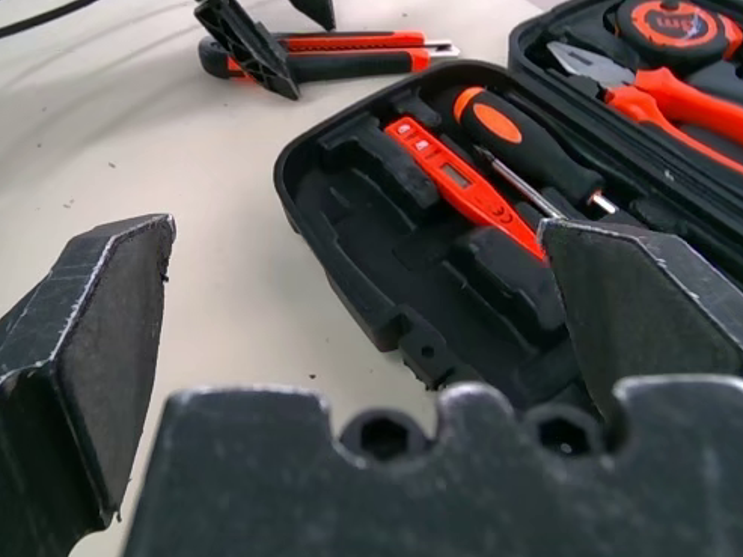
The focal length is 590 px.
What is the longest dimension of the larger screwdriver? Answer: about 9.3 centimetres
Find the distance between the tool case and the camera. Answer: about 24.4 centimetres
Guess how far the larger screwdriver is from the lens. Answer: about 28.3 centimetres
